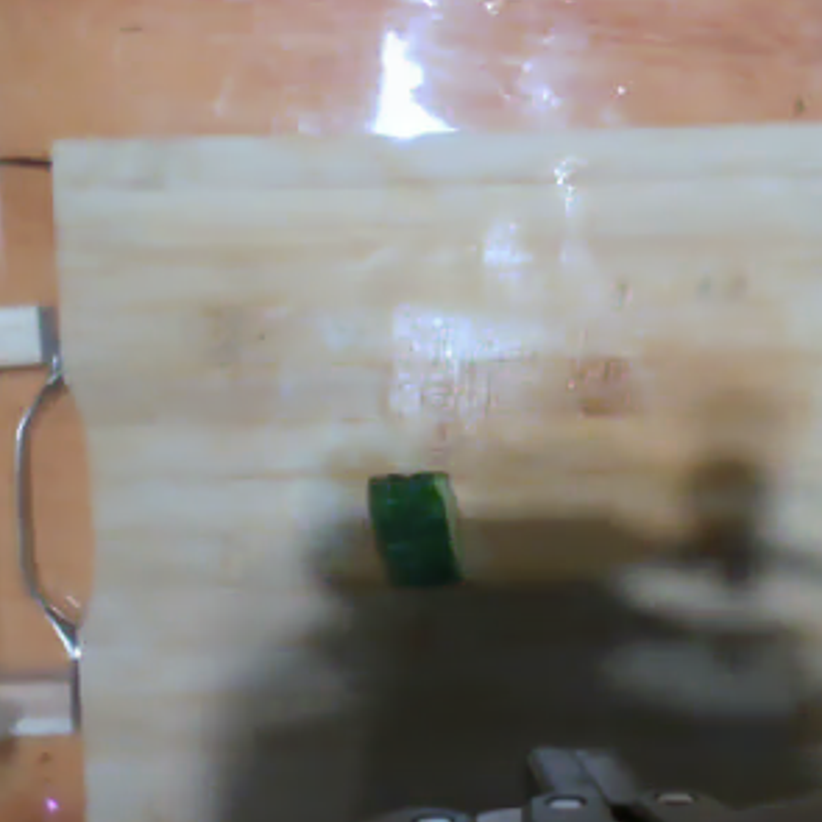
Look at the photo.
the cucumber @ (408, 497) camera depth ... 39.4 centimeters.
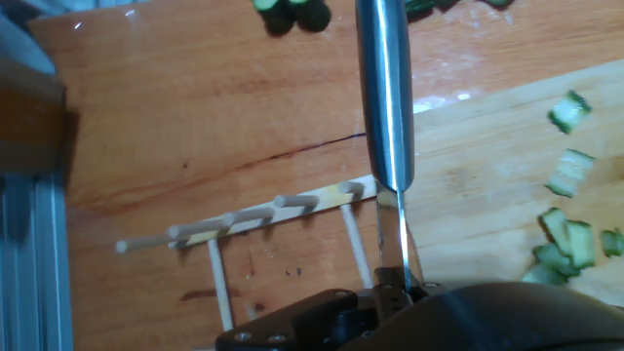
the board @ (490, 142) camera depth ... 35.3 centimeters.
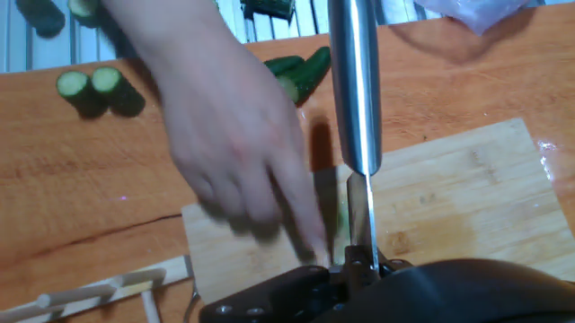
the cucumber @ (112, 85) camera depth ... 35.7 centimeters.
